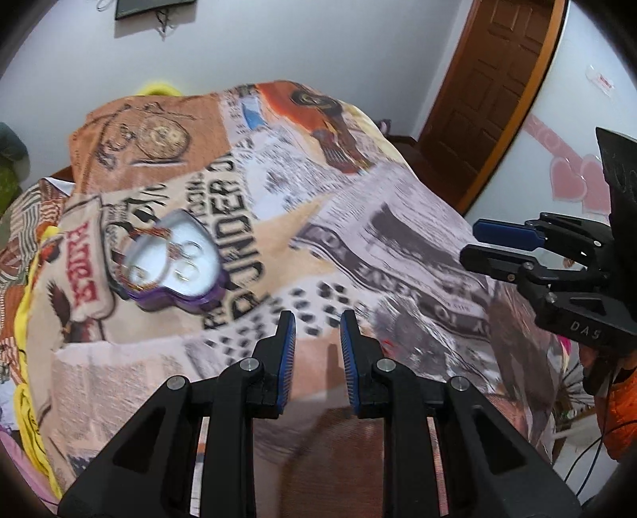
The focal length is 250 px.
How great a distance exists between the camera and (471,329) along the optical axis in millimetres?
177

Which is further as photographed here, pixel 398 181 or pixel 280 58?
pixel 280 58

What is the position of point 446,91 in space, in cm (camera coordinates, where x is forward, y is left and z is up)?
(149.7, -106.0, 137.7)

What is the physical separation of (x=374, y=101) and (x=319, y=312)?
187.5 cm

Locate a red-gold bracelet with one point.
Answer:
[154, 231]

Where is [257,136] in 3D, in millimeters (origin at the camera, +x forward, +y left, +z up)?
(383, 108, 211)

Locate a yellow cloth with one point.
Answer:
(24,318)

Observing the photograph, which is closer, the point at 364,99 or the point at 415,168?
the point at 364,99

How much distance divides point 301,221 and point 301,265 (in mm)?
65

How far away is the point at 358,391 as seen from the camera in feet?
0.222

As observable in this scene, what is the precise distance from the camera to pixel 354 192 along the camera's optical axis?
0.308 meters

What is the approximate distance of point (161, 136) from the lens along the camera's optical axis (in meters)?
0.393

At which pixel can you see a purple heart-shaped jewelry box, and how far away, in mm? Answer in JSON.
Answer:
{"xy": [174, 295], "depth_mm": 174}

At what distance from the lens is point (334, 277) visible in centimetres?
20.3

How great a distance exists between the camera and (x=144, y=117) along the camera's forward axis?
365 millimetres

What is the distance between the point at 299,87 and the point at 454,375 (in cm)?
77.6

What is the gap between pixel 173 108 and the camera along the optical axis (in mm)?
457

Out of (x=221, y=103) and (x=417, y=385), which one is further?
(x=221, y=103)

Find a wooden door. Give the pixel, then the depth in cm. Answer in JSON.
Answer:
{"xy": [497, 92], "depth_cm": 110.2}

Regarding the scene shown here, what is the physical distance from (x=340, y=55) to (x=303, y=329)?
1.624 metres

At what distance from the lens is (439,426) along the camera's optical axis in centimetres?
5.6
